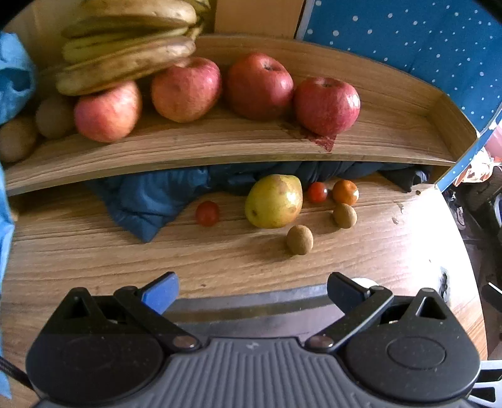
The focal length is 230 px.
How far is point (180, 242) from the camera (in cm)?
22.1
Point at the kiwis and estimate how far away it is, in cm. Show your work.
Position in the image: (299, 239)
Endpoints: (299, 224), (299, 255)
Span in the image = 255 - 224 = 31 px
Real span: about 3.0 cm
Depth = focal length * real span / span in the image = 230 * 3.0 / 31 = 22.3 cm
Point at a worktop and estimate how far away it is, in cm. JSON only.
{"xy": [93, 251], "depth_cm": 19.9}
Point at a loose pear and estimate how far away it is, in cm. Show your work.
Position in the image: (274, 201)
Endpoints: (245, 201), (302, 201)
Span in the image = 302 - 245 = 57 px
Real span: about 5.5 cm
Depth = focal length * real span / span in the image = 230 * 5.5 / 57 = 22.2 cm
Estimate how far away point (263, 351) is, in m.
0.054
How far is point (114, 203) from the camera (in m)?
0.204
